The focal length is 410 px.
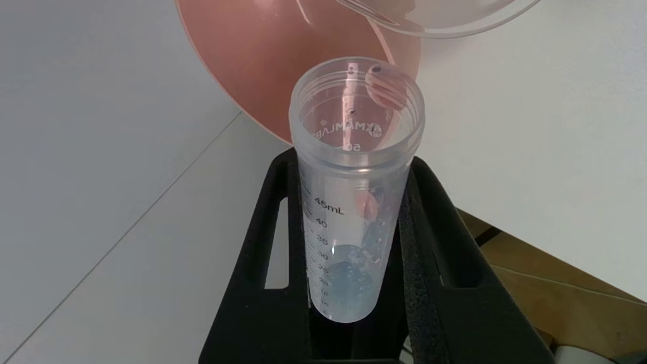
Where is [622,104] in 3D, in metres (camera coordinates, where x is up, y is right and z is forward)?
(0.041, 0.157, 0.215)

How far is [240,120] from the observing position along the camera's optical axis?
1.477ft

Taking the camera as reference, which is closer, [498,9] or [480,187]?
[498,9]

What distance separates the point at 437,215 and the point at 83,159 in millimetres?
295

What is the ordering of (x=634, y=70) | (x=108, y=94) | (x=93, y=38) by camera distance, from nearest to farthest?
(x=634, y=70), (x=93, y=38), (x=108, y=94)

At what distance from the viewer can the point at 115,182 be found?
1.115 ft

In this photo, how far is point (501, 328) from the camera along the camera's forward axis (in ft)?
0.228

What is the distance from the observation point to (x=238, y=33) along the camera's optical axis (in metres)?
0.272

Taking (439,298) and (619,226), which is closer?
(439,298)

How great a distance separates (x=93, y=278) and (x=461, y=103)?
1.116 ft

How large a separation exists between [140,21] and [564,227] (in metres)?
0.353

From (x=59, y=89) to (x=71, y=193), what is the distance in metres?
0.085

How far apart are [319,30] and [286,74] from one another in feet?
0.125

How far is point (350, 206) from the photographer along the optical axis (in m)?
0.112

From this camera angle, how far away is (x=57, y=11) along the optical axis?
0.793 ft

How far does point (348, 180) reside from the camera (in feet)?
0.345

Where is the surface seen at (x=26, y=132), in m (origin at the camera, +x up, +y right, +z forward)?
(0.032, -0.193, 0.259)

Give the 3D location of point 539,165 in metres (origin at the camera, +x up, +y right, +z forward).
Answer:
(0.011, 0.147, 0.280)

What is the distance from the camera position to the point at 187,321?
1.609 ft

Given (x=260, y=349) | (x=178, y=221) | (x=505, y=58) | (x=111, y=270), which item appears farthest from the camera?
(x=178, y=221)

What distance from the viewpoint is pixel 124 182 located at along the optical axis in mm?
348

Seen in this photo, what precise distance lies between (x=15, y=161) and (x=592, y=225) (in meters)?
0.399

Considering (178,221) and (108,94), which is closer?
(108,94)
